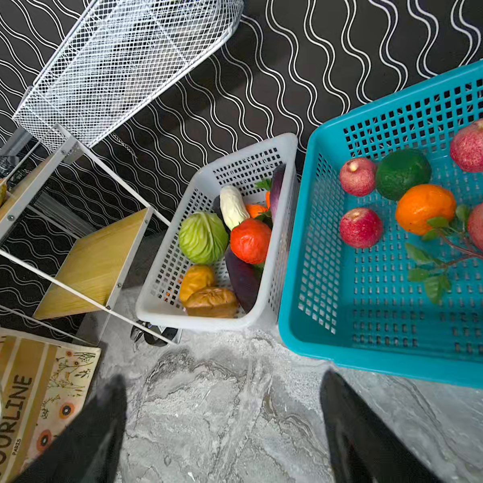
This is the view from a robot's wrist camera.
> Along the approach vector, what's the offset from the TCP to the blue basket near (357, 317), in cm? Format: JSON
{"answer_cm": 20.2}
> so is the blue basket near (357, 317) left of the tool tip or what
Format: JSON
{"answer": false}
